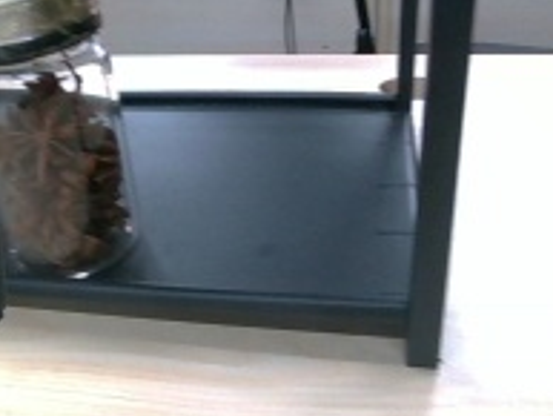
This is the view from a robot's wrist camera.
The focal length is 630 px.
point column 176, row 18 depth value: 168.6 cm.
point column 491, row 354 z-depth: 26.4 cm.
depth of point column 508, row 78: 54.7 cm.
